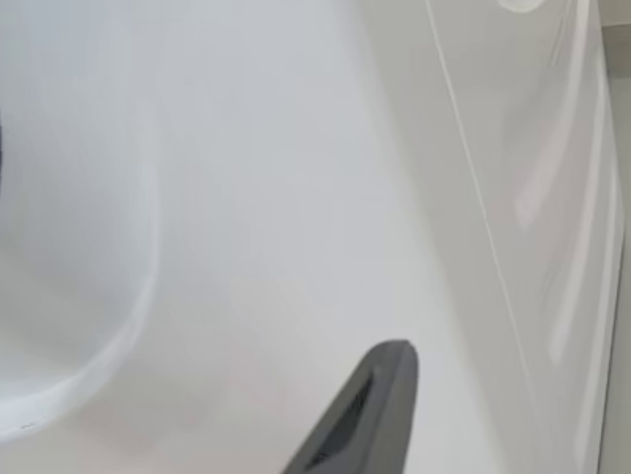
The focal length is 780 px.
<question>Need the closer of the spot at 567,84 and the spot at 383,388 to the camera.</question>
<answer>The spot at 383,388</answer>
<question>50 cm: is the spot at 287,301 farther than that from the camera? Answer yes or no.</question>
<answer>No</answer>
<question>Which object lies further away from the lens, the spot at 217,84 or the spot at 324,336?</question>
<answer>The spot at 324,336</answer>
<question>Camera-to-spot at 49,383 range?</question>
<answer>39.6 cm</answer>
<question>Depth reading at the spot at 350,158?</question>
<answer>23.5 cm</answer>
